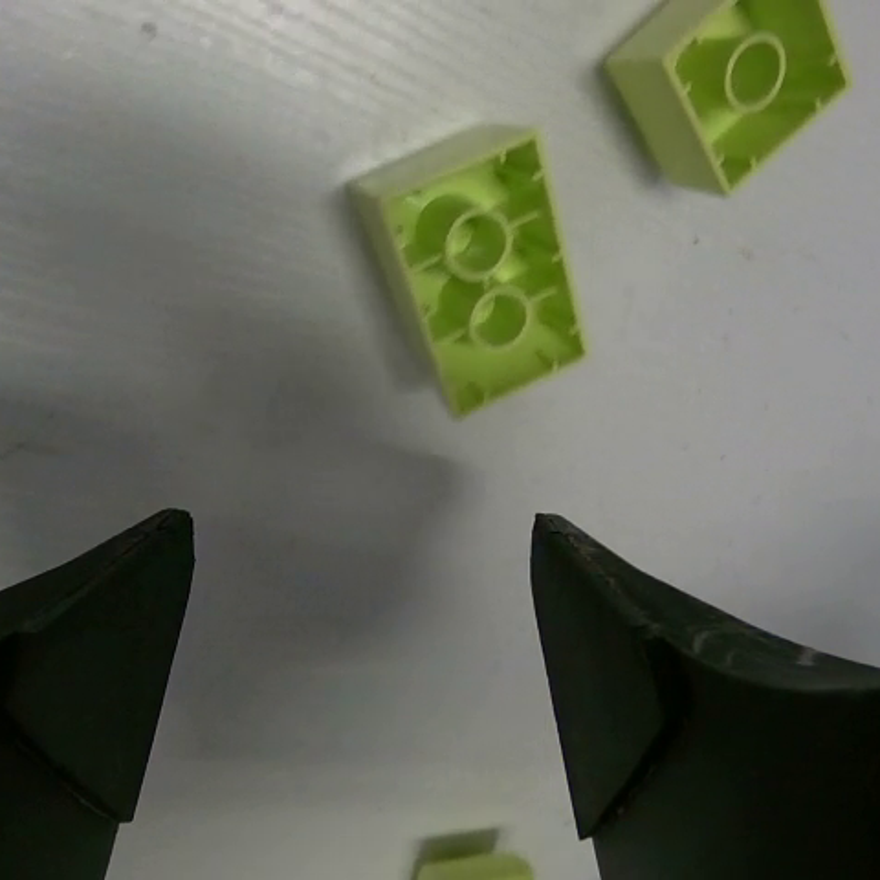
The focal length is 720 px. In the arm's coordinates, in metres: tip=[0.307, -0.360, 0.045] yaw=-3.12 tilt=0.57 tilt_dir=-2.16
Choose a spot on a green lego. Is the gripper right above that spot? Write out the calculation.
Green lego: pixel (721, 77)
Where the gripper would land: (325, 474)
Gap right in the picture ≈ 0.074 m
Gap up in the picture ≈ 0.084 m
Picture right, in the arm's axes = (cos(yaw), sin(yaw)) = (cos(-3.12), sin(-3.12)) = (-1.000, -0.022)
Picture up, in the arm's axes = (-sin(yaw), cos(yaw)) = (0.022, -1.000)
Move = gap right × picture right + gap up × picture up = 0.074 × (-1.000, -0.022) + 0.084 × (0.022, -1.000) = (-0.072, -0.086) m
New position = tip + move = (0.307, -0.360) + (-0.072, -0.086) = (0.235, -0.446) m
Distance to move = √((-0.072)² + (-0.086)²) = 0.112 m
Lined up (within 0.02 m)? 0.112 ≥ 0.02, so no
